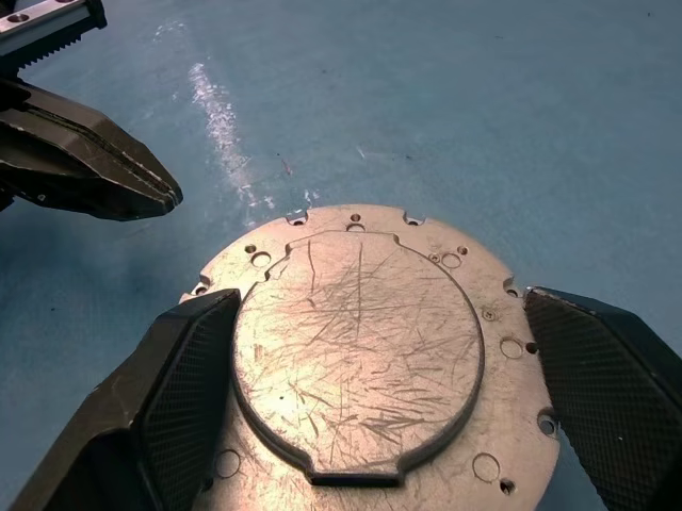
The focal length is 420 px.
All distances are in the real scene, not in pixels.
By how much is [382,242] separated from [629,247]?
11.1 centimetres

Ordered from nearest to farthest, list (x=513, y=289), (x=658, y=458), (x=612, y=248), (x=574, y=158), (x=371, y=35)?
(x=658, y=458) < (x=513, y=289) < (x=612, y=248) < (x=574, y=158) < (x=371, y=35)

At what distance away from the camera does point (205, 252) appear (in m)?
0.18

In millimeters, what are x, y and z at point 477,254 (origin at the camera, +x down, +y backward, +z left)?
(0, -109, -37)

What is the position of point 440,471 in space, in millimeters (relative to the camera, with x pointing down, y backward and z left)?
(39, -75, -19)

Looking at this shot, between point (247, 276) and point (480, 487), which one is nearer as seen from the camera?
point (480, 487)

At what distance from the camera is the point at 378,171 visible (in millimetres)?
197

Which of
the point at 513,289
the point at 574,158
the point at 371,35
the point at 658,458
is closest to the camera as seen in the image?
the point at 658,458

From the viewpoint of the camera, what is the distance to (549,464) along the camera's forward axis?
7.7 cm

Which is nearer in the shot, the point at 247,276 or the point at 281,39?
the point at 247,276

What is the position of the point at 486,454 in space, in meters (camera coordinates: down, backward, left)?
(0.037, -0.077, -0.028)

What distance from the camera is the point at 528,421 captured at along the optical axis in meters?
0.08

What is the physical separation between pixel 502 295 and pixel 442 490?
4.7cm

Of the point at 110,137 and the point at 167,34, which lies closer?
the point at 110,137

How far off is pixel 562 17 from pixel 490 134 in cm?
13.9

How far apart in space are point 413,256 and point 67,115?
111mm

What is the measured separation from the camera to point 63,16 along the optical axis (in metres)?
0.15

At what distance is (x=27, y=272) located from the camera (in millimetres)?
182

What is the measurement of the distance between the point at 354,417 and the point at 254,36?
287 millimetres

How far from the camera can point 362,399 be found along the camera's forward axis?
8.0cm

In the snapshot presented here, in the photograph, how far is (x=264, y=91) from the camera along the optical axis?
0.25 meters

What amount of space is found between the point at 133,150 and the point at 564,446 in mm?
154

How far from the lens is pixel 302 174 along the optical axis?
0.662 feet
